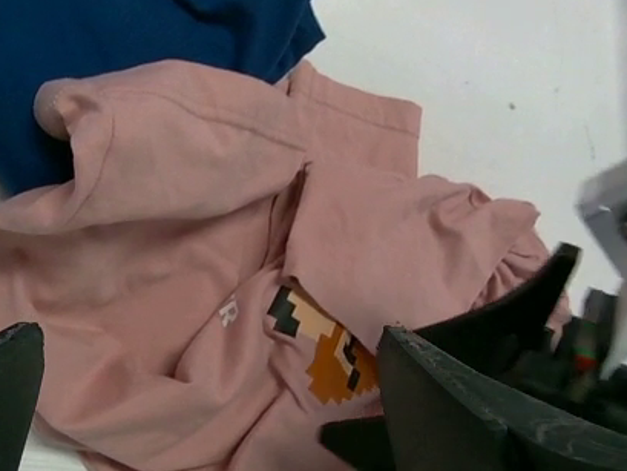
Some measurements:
The side offset from the fingertips to the graphic near <341, 372> works out to seven centimetres to the right.
The remaining forward travel before the fingers are even with the graphic near <341, 372> is ten centimetres.
